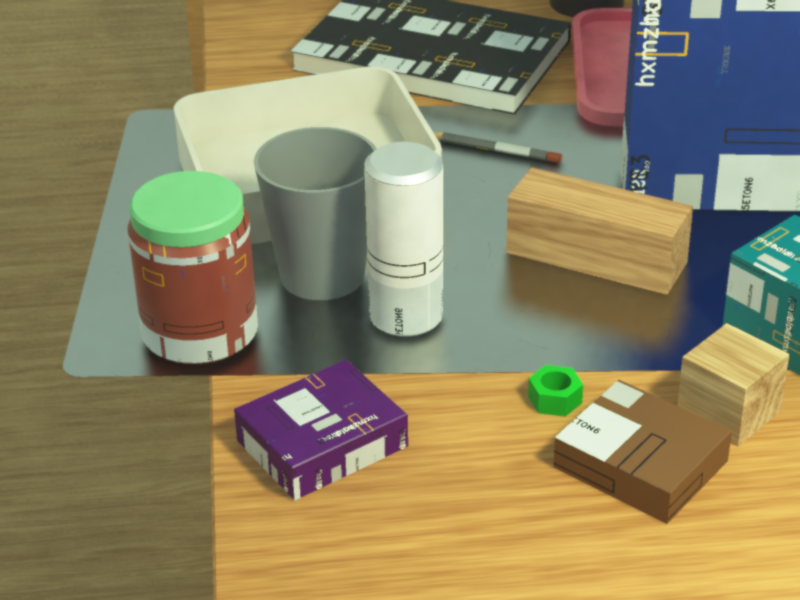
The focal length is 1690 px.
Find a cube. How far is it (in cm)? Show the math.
Location: (733, 381)
Edge pixels: (707, 419), (761, 341)
Size in pixels = sqrt((761 - 707)^2 + (419 - 341)^2) = 95 px
True size ≈ 6.2 cm
Distance = focal length * true size / size in pixels = 1690 * 6.2 / 95 = 110.3 cm
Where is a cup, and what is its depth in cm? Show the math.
Location: (316, 219)
Edge pixels: (302, 297), (317, 127)
Size in pixels = sqrt((317 - 302)^2 + (297 - 127)^2) = 171 px
True size ≈ 12.5 cm
Distance = focal length * true size / size in pixels = 1690 * 12.5 / 171 = 123.5 cm
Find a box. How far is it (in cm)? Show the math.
Location: (321, 428)
Edge pixels: (255, 459), (387, 396)
Size in pixels = sqrt((387 - 255)^2 + (459 - 396)^2) = 146 px
True size ≈ 9.5 cm
Distance = focal length * true size / size in pixels = 1690 * 9.5 / 146 = 110.0 cm
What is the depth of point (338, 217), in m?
1.185
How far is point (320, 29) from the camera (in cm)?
154.3
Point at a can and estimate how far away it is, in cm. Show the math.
Location: (404, 238)
Edge pixels: (403, 142), (403, 336)
Size in pixels = 336 - 142 = 194 px
True size ≈ 13.9 cm
Distance = focal length * true size / size in pixels = 1690 * 13.9 / 194 = 121.1 cm
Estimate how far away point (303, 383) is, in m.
1.114
